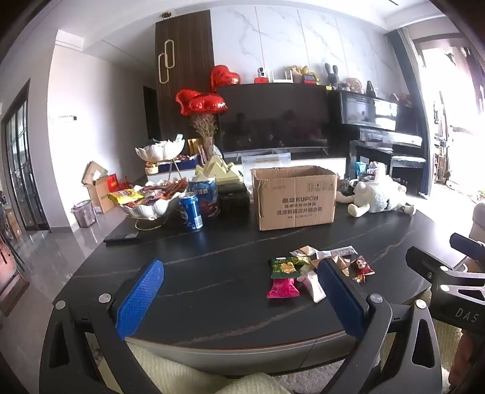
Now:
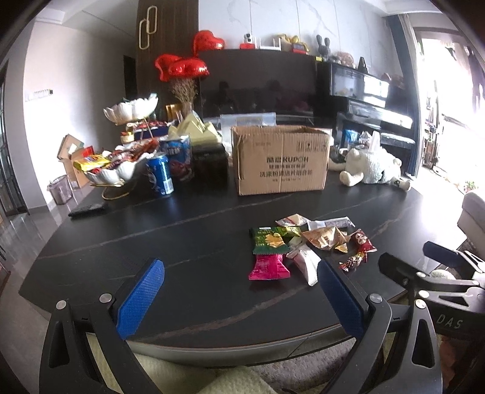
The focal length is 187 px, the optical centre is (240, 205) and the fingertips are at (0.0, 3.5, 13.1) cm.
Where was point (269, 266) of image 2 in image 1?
[283, 287]
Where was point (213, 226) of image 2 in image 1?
[237, 257]
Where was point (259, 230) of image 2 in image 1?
[275, 260]
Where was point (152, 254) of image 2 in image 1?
[186, 278]
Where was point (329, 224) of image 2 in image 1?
[334, 253]
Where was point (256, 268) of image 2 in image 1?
[273, 289]
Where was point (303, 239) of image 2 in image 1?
[311, 266]
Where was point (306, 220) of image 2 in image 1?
[314, 251]
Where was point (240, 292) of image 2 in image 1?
[260, 307]
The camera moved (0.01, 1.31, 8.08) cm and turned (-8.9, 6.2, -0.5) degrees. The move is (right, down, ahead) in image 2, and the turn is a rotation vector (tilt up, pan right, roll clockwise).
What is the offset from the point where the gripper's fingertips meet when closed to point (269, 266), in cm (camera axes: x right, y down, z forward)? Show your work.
Same point in image 1: (283, 287)
Lens distortion: too large to triangulate
Depth by eye ≈ 24.7 cm
Right of the camera ≈ 4.0 cm
Down from the camera ≈ 8.4 cm
Offset = (right, down, depth) − fingertips = (4.0, 8.4, 24.7) − (0.0, 3.5, 13.1) = (4.0, 4.9, 11.6) cm
Between the fingers? no
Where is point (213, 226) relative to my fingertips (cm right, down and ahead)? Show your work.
Same point in image 1: (237, 257)
Lens distortion: small
With the camera's turn undone = (237, 257) rotated by (8.9, -6.2, 0.5) degrees = (217, 227)
Disparity in x = 217 − 213 = 4 px, too small to triangulate
Depth by eye ≈ 36.7 cm
Right of the camera ≈ -5.4 cm
Down from the camera ≈ 4.0 cm
Offset = (right, down, depth) − fingertips = (-5.4, 4.0, 36.7) − (0.0, 3.5, 13.1) = (-5.4, 0.5, 23.6) cm
Between the fingers? no
